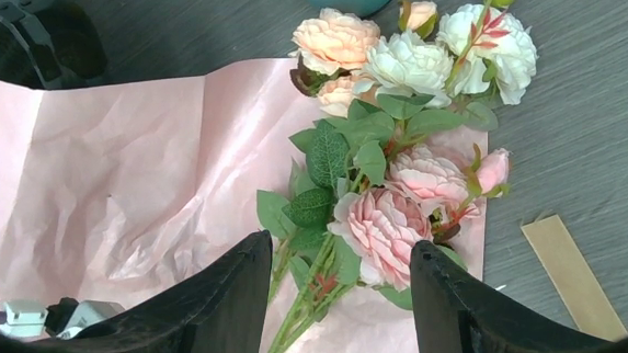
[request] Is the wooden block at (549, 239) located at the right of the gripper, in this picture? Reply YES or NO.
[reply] YES
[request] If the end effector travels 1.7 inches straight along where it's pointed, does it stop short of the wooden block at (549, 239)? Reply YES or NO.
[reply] YES
